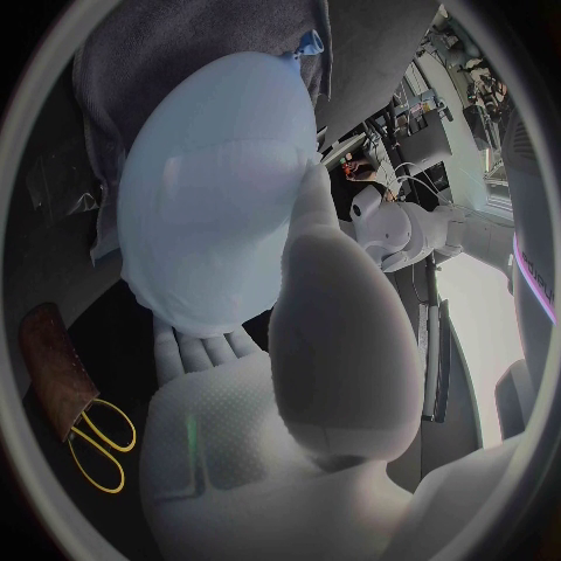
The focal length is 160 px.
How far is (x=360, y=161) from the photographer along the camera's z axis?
4.973ft
